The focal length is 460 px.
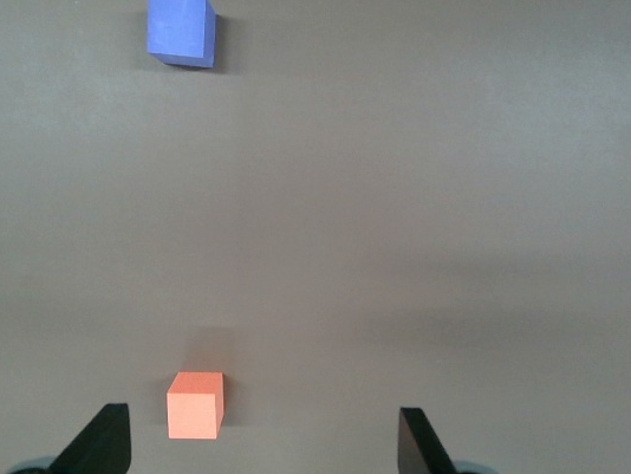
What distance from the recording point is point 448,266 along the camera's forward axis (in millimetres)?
594

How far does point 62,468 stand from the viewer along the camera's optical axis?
10.9 centimetres

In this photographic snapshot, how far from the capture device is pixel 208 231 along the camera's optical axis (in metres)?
0.572

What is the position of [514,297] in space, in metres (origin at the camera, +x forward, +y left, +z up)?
(0.606, -0.261, -0.079)

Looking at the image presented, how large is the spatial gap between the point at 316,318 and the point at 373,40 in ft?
1.141

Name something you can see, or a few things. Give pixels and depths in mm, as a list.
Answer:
- purple block (180, 28): 470 mm
- orange block (195, 404): 553 mm

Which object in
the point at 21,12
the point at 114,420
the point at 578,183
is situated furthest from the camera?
the point at 578,183

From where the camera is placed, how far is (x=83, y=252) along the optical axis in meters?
0.569

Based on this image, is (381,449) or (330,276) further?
(381,449)

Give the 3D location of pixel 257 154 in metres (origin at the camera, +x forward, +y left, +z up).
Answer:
(0.558, 0.072, 0.101)

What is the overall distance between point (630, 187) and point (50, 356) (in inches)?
30.82

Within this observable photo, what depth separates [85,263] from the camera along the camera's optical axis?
572 millimetres

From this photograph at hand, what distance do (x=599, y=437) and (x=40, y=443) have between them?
0.788 metres

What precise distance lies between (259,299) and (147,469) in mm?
303

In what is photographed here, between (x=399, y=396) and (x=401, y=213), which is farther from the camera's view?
(x=399, y=396)

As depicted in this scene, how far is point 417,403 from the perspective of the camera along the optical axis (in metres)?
0.628

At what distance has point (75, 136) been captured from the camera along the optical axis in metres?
0.543

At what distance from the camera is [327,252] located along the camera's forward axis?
1.915 feet
